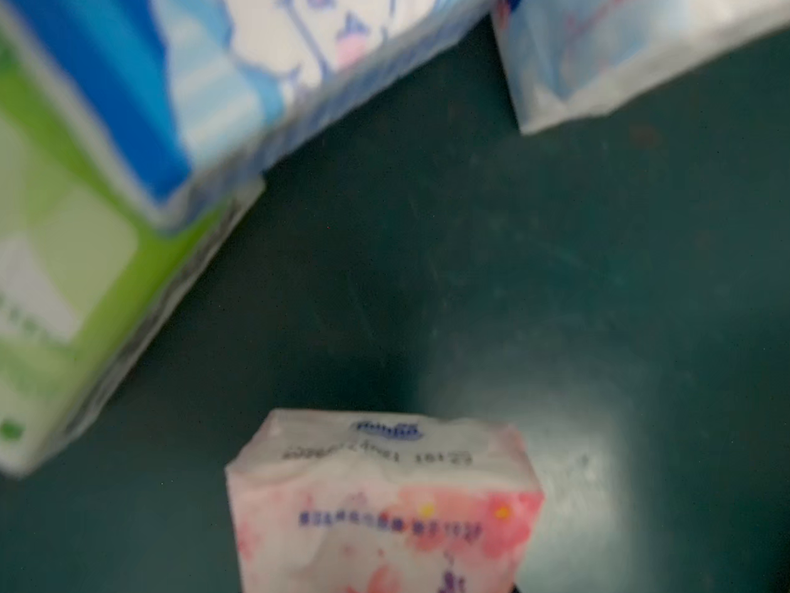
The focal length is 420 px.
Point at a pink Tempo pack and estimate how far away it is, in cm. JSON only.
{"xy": [385, 509], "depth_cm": 5.9}
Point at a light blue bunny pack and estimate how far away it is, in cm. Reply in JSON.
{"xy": [193, 69], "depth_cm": 5.1}
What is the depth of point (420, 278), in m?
0.105
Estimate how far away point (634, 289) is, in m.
0.107
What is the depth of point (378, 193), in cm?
10.0
